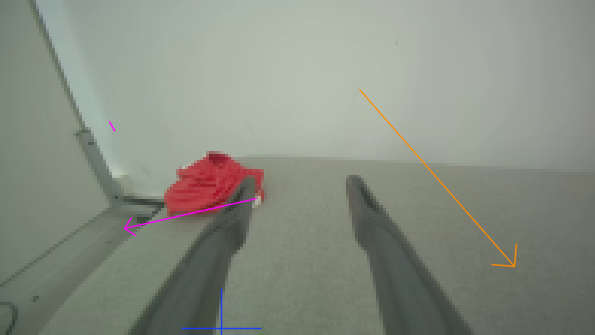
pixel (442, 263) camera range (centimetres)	25.3
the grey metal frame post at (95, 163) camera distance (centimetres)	76.7
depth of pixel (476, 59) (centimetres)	51.9
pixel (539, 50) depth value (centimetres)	48.1
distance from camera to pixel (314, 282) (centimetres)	24.8
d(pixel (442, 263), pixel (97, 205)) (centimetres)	106.2
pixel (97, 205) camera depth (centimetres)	80.7
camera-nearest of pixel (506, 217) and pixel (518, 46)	pixel (506, 217)
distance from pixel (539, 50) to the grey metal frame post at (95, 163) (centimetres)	132.6
